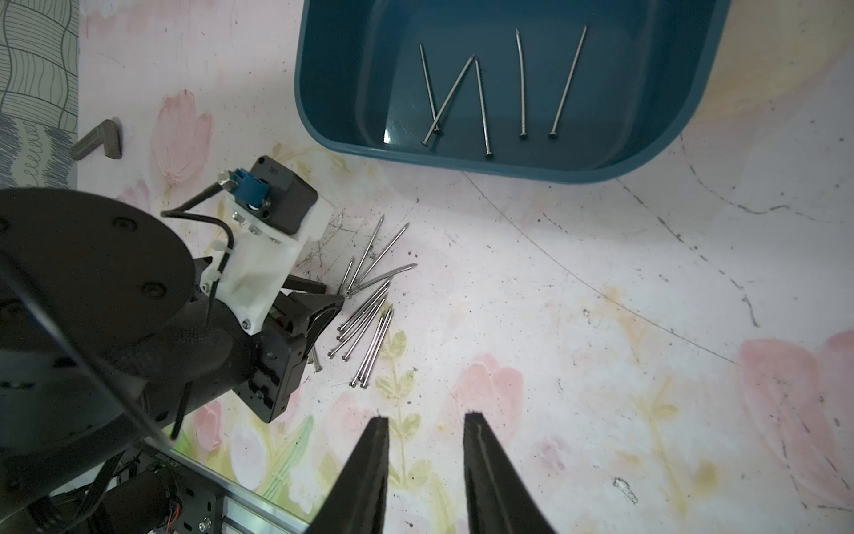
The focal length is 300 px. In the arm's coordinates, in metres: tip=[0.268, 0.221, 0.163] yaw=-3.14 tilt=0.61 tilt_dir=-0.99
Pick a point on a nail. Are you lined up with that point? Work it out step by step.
Nail: at (473, 56)
Going straight down, the gripper lands at: (492, 337)
Offset right in the picture ≈ -0.013 m
Offset up in the picture ≈ 0.205 m
Picture right, in the arm's axes = (cos(yaw), sin(yaw)) = (cos(-3.14), sin(-3.14)) = (-1.000, -0.002)
Picture up, in the arm's axes = (-sin(yaw), cos(yaw)) = (0.002, -1.000)
Move = offset right × picture right + offset up × picture up = -0.013 × (-1.000, -0.002) + 0.205 × (0.002, -1.000) = (0.013, -0.205) m
New position = tip + move = (0.268, 0.221) + (0.013, -0.205) = (0.281, 0.016) m
Distance to move = √(0.013² + (-0.205)²) = 0.205 m
Lined up (within 0.02 m)? 0.205 ≥ 0.02, so no
